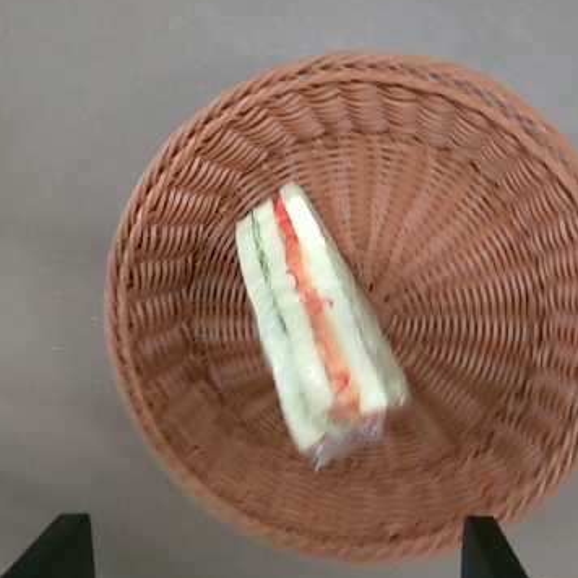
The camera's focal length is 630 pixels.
In this picture, the basket at column 520, row 234 is positioned, with respect to the sandwich, to the right.
Looking at the image, the sandwich is positioned relative to the basket at column 520, row 234 in this vertical direction: down.
